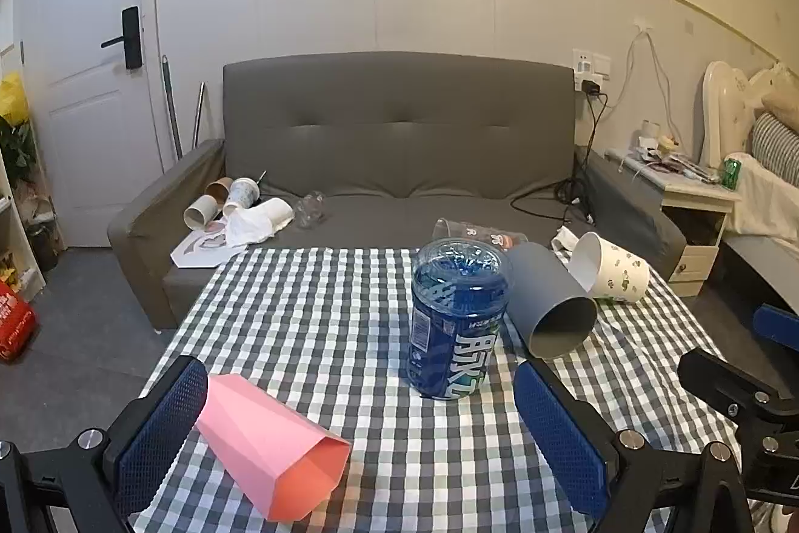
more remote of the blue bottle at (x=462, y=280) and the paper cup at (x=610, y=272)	the paper cup
